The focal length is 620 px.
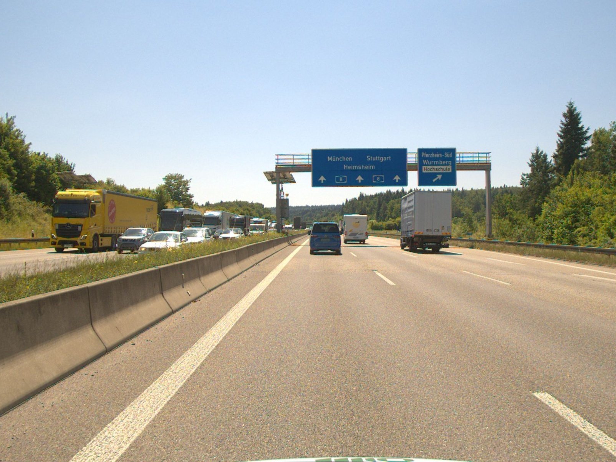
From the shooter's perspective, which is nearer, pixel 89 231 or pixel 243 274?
pixel 243 274

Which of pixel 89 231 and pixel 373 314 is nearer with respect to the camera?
pixel 373 314

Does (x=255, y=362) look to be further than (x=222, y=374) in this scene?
Yes

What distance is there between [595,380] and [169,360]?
4601 mm

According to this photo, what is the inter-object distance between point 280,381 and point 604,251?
2710 cm

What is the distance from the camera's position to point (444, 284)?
16596 millimetres

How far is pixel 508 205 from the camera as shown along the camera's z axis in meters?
67.9

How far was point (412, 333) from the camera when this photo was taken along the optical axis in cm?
885

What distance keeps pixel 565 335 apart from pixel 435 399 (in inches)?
156

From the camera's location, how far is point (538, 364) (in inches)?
271

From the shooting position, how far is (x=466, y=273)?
2049 centimetres

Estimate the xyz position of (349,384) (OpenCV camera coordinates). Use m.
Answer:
(0.41, 1.42, 6.04)

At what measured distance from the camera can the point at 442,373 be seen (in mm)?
6431

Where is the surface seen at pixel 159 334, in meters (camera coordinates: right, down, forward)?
(-2.10, 1.40, 8.93)

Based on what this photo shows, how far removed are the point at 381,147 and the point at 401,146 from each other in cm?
194

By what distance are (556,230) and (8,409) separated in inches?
1773

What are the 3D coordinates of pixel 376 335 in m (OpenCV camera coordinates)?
(0.97, 1.41, 8.75)

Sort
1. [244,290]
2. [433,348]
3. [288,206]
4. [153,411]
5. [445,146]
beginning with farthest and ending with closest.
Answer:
[288,206], [445,146], [244,290], [433,348], [153,411]

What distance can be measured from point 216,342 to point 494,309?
561 cm

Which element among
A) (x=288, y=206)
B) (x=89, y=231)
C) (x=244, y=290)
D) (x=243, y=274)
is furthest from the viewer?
(x=288, y=206)

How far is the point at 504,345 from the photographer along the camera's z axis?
26.3 feet

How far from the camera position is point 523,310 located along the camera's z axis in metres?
11.4

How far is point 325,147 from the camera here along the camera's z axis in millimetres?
59872
